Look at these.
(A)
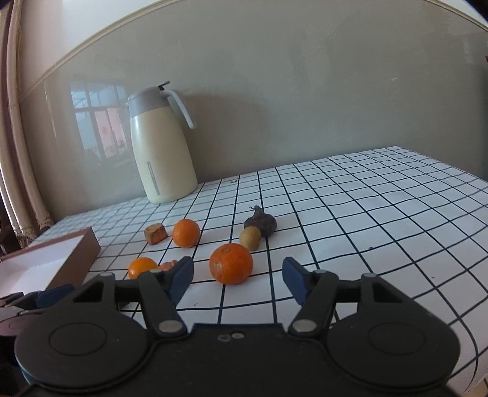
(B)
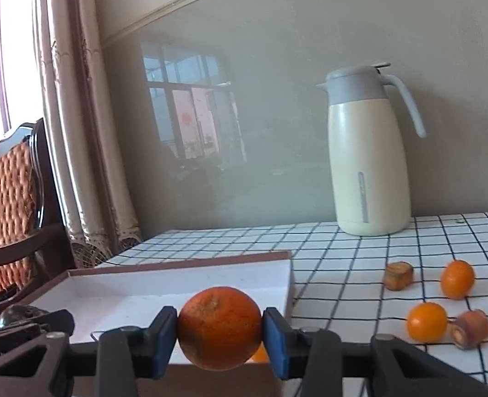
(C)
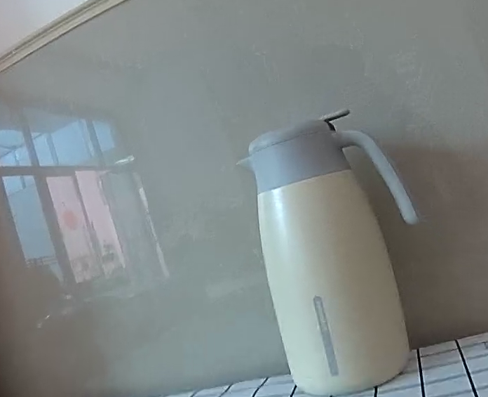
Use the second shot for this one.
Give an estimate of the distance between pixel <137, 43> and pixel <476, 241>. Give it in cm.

83.5

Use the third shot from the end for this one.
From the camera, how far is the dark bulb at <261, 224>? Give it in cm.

26.9

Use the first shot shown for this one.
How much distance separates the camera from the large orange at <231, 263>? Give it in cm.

19.9

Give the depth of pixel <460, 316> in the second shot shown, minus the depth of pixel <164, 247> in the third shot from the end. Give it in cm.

-9.8

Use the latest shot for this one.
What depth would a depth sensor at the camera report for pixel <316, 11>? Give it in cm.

60.9

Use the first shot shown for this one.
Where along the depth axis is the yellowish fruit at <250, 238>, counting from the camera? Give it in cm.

24.6

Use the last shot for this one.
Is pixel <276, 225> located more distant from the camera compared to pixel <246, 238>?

No.

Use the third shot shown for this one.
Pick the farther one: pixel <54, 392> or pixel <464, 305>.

pixel <54, 392>

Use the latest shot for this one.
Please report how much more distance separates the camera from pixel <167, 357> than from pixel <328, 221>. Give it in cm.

17.3

